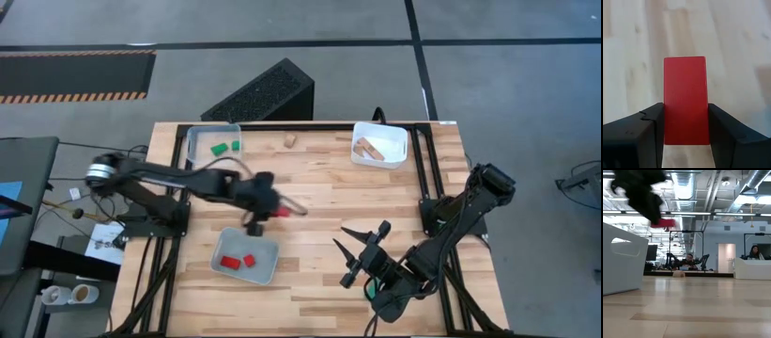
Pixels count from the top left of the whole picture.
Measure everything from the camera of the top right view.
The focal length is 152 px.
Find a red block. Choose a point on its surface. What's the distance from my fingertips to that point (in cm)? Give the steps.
Where the fingertips would meet: pixel (684, 112), depth ≈ 11.0 cm
Red block: pixel (685, 99), depth ≈ 10.3 cm
Forward = object depth − fingertip depth = 10.3 − 11.0 = -0.7 cm
Right of the fingertips ≈ 0.0 cm
Down from the fingertips ≈ -1.0 cm
Distance = √(forward² + right² + down²) = √((-0.7)² + 0.0² + (-1.0)²) = 1.2 cm
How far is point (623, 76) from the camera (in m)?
0.275
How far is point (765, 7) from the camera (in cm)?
26.5
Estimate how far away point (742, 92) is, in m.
0.238
